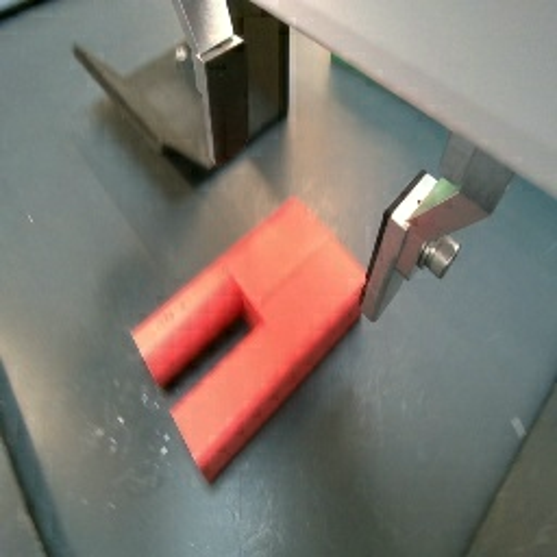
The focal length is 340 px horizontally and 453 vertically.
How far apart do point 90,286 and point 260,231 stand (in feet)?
0.338

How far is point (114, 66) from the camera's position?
30.3cm

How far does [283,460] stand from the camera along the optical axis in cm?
15.2

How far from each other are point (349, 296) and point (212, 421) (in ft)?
0.246

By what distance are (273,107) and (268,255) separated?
0.397 ft

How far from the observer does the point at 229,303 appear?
16.8cm

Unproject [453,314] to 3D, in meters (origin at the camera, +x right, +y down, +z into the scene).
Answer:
(0.098, 0.014, 0.183)

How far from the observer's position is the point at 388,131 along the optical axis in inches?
9.93

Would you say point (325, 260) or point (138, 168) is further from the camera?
point (138, 168)

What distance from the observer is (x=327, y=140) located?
24.9 cm

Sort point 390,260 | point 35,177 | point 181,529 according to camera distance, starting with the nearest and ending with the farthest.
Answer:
1. point 390,260
2. point 181,529
3. point 35,177

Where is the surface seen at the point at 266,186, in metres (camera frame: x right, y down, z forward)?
(-0.004, -0.048, 0.230)

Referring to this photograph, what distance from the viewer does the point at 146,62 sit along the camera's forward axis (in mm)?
304

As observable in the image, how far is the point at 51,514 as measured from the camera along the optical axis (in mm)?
145

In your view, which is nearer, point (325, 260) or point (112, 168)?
point (325, 260)

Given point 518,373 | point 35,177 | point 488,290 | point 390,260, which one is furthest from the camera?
point 35,177

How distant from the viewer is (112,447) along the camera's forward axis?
0.514 ft

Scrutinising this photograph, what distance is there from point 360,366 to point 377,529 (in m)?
0.055

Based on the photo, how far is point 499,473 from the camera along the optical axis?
0.147 meters

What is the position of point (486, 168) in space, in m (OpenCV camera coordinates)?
(0.054, -0.021, 0.085)

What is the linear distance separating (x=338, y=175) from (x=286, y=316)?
0.108 meters

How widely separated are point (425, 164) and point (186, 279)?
0.172 m
